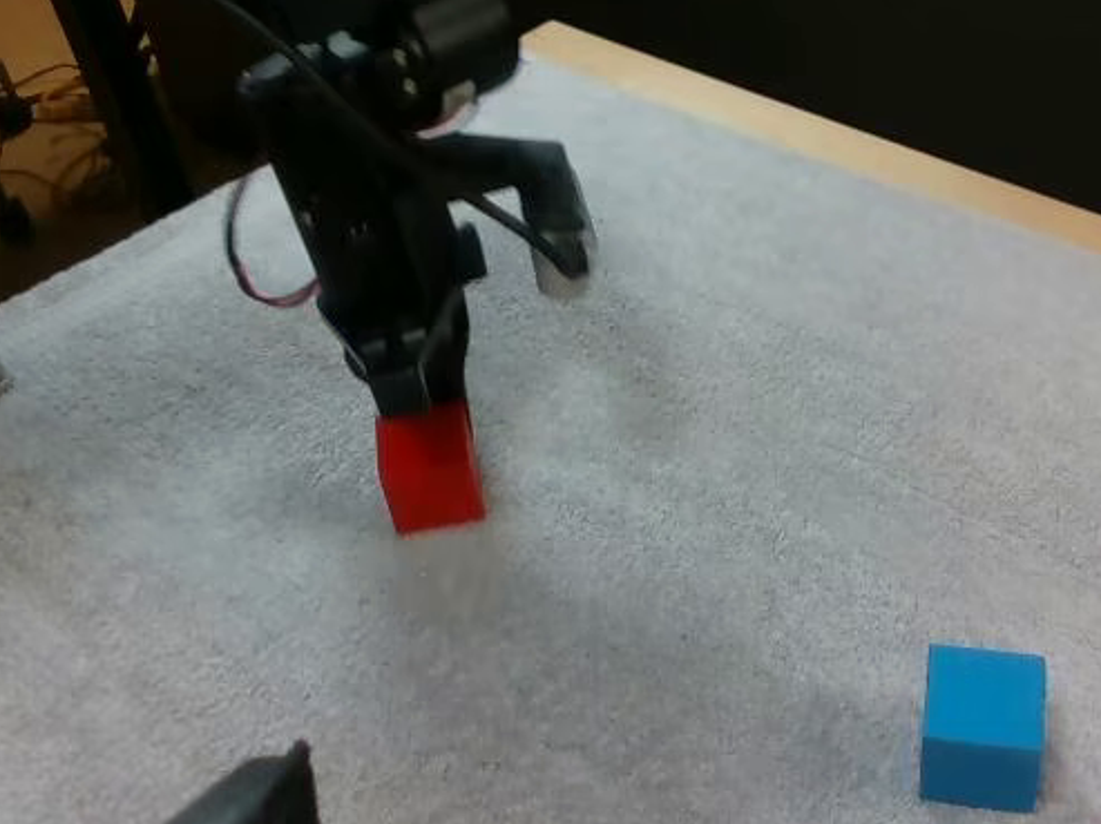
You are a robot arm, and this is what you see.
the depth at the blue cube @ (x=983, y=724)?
0.461 m
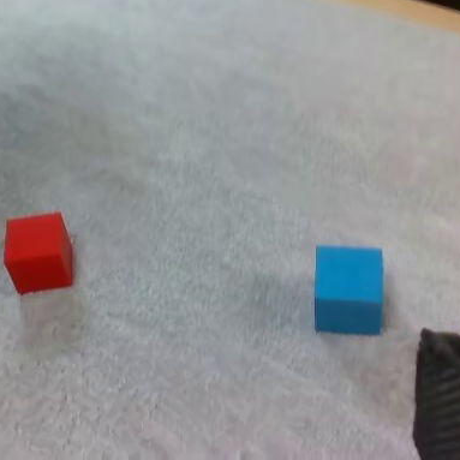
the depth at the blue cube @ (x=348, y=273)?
0.451 m
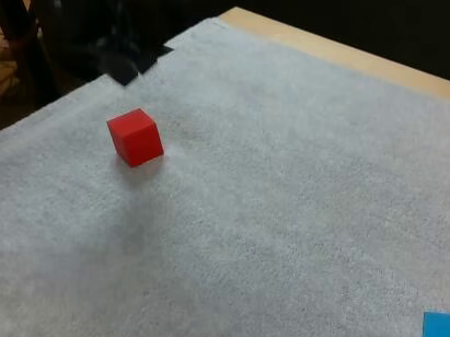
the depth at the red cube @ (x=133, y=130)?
0.673 m
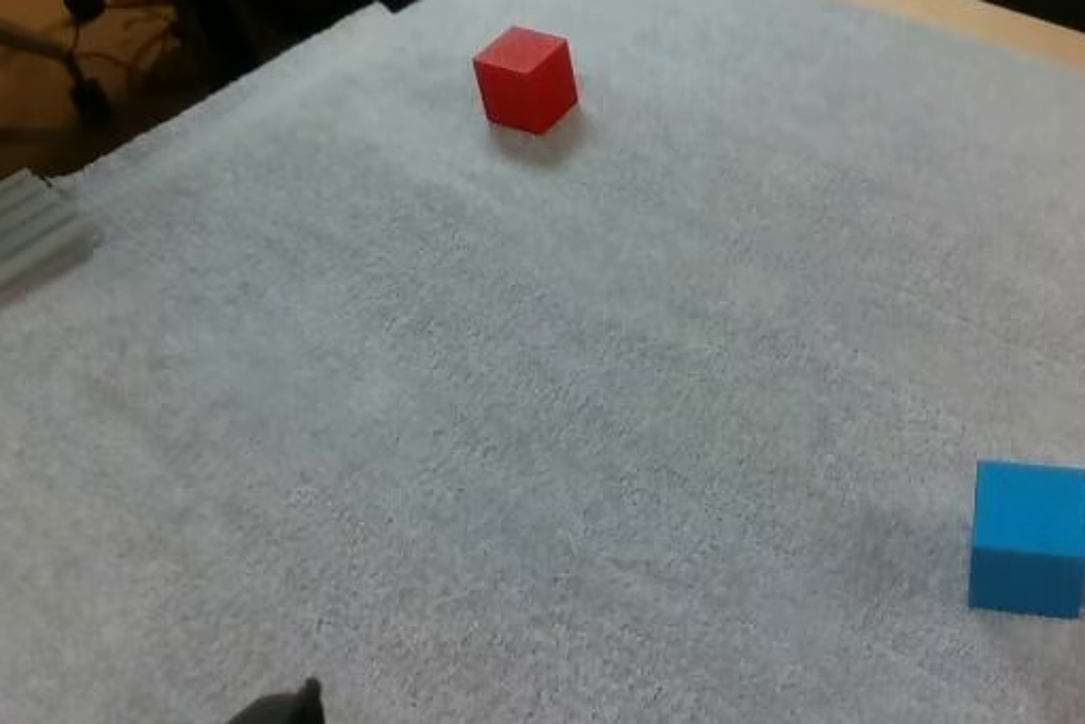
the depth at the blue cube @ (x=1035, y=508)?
0.467 m
